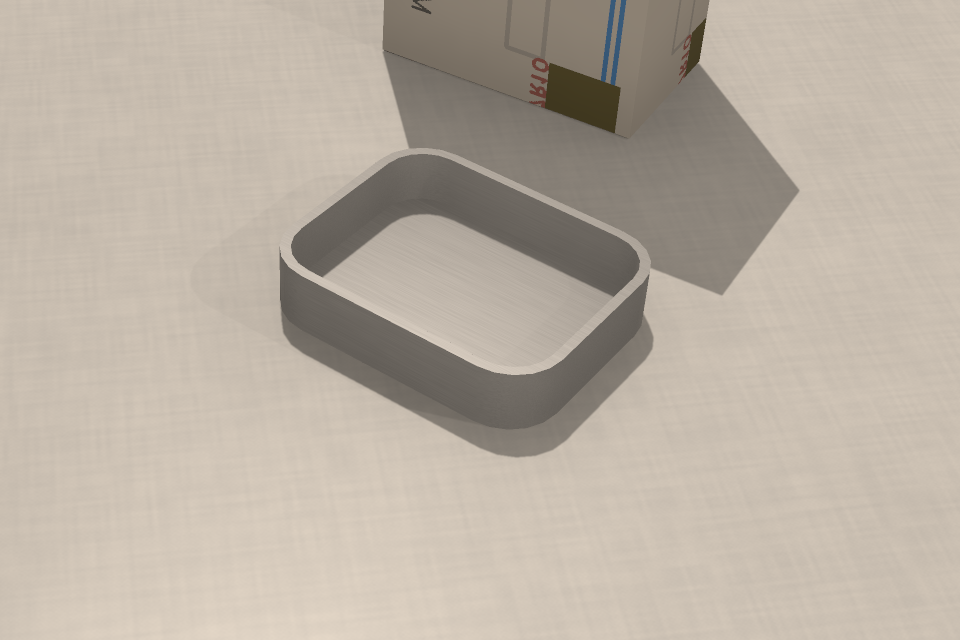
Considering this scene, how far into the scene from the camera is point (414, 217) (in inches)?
22.02

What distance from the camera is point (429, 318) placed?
0.524 meters

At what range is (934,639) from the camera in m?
0.448

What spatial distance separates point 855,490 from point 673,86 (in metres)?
0.191

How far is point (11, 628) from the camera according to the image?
0.433 meters

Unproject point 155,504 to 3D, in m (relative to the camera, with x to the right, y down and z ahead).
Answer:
(-0.083, 0.047, 0.466)

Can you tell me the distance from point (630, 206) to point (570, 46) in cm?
5.9

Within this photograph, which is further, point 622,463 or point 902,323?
point 902,323

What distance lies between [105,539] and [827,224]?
0.823ft

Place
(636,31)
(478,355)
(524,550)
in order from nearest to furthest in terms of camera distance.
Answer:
(524,550)
(478,355)
(636,31)

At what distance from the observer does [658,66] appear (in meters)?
0.602

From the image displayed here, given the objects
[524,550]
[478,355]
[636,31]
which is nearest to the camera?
[524,550]

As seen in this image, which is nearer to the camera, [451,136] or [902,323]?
[902,323]

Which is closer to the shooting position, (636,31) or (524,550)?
(524,550)

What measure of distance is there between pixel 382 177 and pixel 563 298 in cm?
6.8

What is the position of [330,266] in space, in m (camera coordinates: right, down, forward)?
(-0.044, -0.016, 0.539)

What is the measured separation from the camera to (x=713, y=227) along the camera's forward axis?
570mm

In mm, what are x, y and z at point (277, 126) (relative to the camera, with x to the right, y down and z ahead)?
(-66, -63, 597)

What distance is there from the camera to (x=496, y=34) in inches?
23.87

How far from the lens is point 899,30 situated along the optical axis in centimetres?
66.9

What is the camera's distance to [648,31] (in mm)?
580

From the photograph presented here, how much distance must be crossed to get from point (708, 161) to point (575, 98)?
49 millimetres

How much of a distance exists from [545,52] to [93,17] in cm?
16.3
